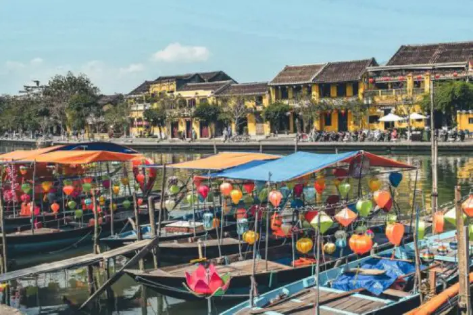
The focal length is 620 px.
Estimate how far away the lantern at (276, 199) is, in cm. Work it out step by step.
Edge pixels: (275, 189), (275, 207)
True span ≈ 39.3 cm
Apparent span = 207 - 189 = 18 px
Depth = focal length × true span / apparent span = 620 × 39.3 / 18 = 1353.7 cm
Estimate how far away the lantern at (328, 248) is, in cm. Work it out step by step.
Edge pixels: (322, 247), (336, 247)
True span ≈ 31.0 cm
Apparent span = 336 - 322 = 14 px
Depth = focal length × true span / apparent span = 620 × 31.0 / 14 = 1372.9 cm
